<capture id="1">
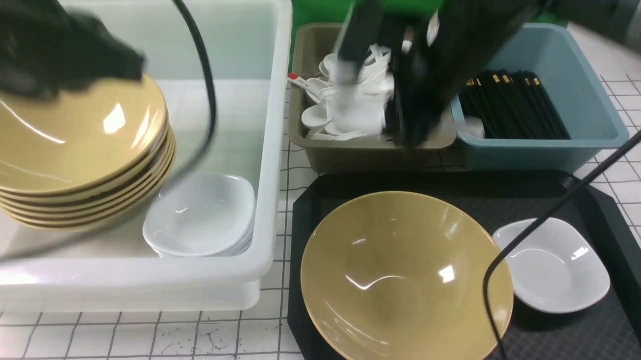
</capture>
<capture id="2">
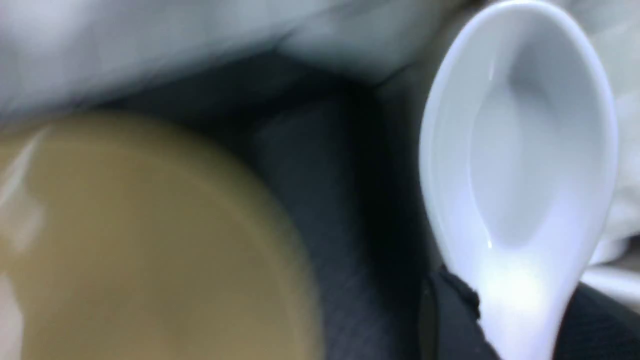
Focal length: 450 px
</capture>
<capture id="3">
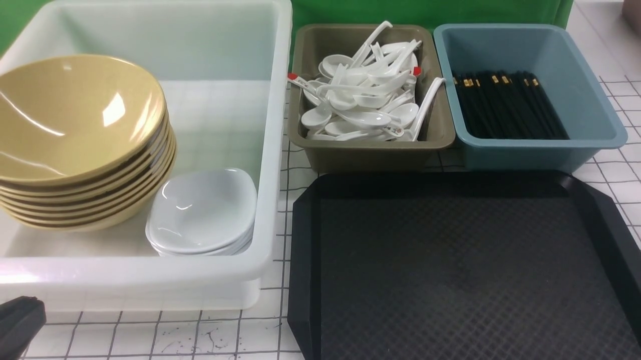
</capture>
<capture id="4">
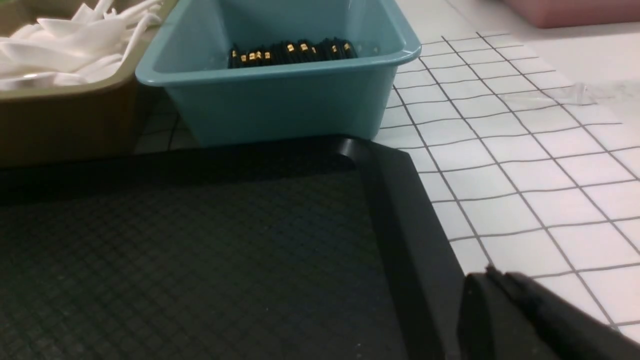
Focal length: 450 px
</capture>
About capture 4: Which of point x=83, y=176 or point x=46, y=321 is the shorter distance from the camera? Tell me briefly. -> I'd say point x=46, y=321.
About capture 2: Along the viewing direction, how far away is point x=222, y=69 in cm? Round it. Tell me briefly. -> 28 centimeters, roughly.
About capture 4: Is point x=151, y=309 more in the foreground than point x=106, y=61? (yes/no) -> Yes.
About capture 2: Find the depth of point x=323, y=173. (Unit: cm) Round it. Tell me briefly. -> Its depth is about 29 centimeters.
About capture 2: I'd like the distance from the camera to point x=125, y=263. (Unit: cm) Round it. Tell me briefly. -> I'd estimate 25 centimeters.
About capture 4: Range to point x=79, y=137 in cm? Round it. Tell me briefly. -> 37 centimeters, roughly.
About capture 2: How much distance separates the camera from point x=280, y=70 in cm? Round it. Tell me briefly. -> The camera is 28 centimeters from point x=280, y=70.
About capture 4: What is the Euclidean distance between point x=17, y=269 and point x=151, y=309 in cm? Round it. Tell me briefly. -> About 11 centimeters.
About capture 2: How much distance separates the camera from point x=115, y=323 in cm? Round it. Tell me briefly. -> That's 25 centimeters.
